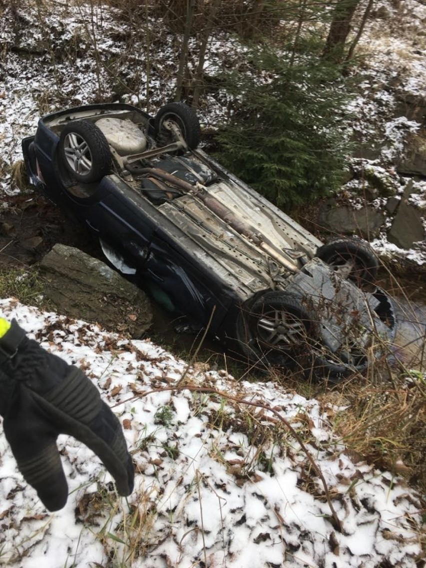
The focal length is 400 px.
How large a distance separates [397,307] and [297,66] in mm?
3505

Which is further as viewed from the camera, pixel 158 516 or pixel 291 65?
pixel 291 65

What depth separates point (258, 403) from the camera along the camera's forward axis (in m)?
2.89

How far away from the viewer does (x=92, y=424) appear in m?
1.45

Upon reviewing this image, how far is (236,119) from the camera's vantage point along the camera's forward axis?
675cm

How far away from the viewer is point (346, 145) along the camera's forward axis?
20.4 feet

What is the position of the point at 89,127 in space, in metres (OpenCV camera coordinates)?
(-1.35, -1.71, 4.43)

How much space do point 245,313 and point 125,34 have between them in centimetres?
735

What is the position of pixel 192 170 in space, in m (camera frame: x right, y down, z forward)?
(-0.25, -1.39, 4.93)

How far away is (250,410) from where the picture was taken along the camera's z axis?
282cm

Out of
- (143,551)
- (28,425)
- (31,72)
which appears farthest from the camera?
(31,72)

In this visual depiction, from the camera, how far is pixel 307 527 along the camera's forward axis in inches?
85.1

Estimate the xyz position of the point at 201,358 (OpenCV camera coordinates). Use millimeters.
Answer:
(-129, 850, 4633)

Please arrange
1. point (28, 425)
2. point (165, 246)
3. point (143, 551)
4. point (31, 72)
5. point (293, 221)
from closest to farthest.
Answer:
1. point (28, 425)
2. point (143, 551)
3. point (165, 246)
4. point (293, 221)
5. point (31, 72)

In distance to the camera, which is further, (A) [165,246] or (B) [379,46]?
(B) [379,46]

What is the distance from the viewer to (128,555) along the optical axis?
1998 millimetres

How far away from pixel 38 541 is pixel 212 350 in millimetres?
2986

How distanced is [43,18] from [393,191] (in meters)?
7.80

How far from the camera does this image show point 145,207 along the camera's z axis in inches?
171

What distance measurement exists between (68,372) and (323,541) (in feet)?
5.39

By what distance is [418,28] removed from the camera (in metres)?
9.78

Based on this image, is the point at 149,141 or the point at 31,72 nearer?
the point at 149,141

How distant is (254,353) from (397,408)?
174cm
